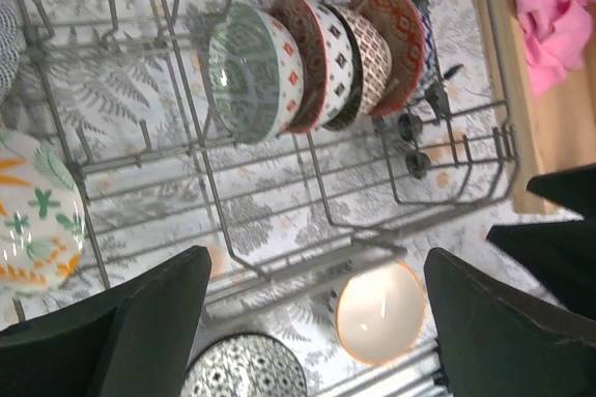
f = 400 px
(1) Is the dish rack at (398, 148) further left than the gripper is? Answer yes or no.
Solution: No.
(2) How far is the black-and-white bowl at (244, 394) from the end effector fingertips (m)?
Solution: About 0.254 metres from the black-and-white bowl at (244, 394).
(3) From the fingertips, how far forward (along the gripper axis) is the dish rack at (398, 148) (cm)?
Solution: Still 29.5 centimetres.
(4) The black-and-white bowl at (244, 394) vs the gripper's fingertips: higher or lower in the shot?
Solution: In the shot, the black-and-white bowl at (244, 394) appears lower than the gripper's fingertips.
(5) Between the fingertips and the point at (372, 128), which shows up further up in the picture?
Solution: In the picture, the point at (372, 128) appears further up.
